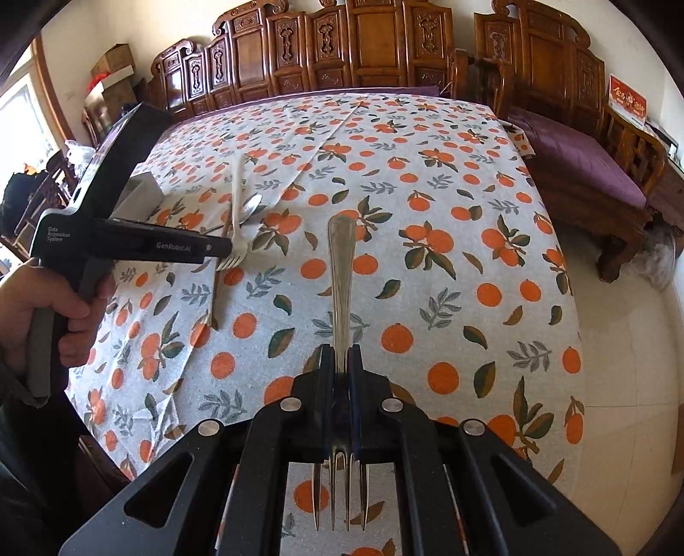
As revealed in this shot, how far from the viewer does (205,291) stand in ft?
0.71

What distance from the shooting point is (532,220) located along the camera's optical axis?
21.7 centimetres

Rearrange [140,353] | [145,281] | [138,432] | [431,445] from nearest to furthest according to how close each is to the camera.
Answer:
[431,445], [138,432], [140,353], [145,281]

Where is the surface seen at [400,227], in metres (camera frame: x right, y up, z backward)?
(0.054, 0.055, -0.228)

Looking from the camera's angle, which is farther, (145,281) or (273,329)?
(145,281)

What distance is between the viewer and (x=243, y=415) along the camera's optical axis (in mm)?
151

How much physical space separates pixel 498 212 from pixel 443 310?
0.14m

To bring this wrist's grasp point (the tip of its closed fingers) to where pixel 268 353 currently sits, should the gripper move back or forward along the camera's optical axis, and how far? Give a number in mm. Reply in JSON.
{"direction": "forward", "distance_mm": 46}

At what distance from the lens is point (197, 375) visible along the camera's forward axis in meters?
0.17

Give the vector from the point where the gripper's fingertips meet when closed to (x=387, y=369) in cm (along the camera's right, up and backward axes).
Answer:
(2.9, -1.4, -2.9)

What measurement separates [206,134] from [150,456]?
69.0 centimetres

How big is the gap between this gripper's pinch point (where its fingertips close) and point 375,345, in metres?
0.04

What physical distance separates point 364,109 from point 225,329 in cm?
48.4

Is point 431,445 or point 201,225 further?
point 201,225

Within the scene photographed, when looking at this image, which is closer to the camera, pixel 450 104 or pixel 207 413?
pixel 207 413

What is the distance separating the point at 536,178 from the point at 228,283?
0.79 metres

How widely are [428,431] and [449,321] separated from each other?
0.12 m

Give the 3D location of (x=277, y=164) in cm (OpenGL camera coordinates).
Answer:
(-8.8, 17.4, -33.3)

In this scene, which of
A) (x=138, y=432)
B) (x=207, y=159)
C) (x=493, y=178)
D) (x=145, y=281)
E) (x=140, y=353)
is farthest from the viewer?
(x=207, y=159)

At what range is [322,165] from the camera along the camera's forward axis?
0.31m

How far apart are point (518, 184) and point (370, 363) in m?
0.28

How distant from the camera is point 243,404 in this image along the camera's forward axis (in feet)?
0.51

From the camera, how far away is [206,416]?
151mm

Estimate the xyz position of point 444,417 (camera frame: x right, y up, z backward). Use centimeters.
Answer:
(6.2, -7.7, -13.5)

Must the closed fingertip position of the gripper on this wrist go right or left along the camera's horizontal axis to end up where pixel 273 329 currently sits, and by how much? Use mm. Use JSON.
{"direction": "left", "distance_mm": 49}

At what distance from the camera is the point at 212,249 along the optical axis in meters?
0.21

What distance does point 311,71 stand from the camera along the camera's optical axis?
984mm
